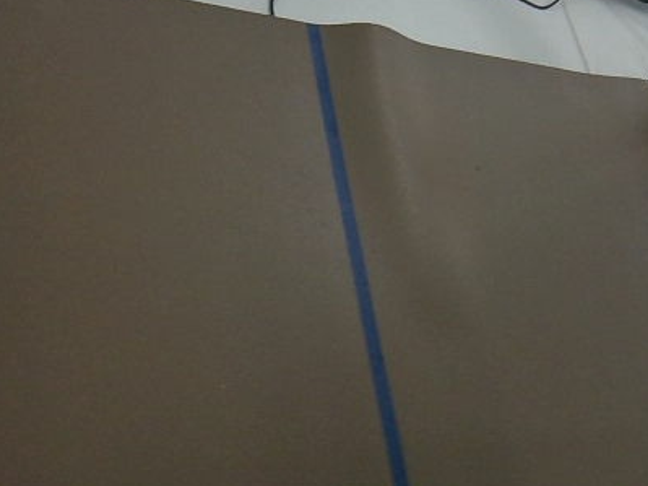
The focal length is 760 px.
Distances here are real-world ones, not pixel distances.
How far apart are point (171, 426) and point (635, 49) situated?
2.550 feet

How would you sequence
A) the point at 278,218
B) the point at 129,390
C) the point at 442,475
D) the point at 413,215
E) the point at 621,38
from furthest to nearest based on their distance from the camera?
1. the point at 621,38
2. the point at 413,215
3. the point at 278,218
4. the point at 442,475
5. the point at 129,390

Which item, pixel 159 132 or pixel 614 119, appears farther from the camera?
pixel 614 119

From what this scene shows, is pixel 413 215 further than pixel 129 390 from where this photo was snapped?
Yes

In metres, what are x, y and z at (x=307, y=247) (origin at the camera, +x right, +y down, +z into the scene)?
(-0.010, 0.003, 0.478)

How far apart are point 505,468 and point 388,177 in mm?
206

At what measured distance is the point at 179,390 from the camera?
40.7 cm

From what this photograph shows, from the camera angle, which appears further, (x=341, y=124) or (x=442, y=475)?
(x=341, y=124)

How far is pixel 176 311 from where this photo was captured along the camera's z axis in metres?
0.425

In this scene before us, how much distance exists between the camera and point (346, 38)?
572mm

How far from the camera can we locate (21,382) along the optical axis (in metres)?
0.377

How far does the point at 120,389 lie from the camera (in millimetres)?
395

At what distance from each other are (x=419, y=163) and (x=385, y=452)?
0.697 feet

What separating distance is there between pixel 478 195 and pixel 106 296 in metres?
0.281

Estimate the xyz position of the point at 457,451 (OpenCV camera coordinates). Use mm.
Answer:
(80, 125, 457)

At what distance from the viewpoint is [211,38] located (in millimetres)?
522

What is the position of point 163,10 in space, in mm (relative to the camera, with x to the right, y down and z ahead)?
(-110, -159, 516)

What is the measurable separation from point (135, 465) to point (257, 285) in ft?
0.407

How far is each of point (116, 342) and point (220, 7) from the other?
0.260 m

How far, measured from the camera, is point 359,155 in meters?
0.528

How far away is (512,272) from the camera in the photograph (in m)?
0.537

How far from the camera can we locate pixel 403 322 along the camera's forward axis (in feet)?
1.582

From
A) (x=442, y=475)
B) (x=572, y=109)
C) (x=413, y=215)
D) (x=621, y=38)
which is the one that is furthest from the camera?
(x=621, y=38)
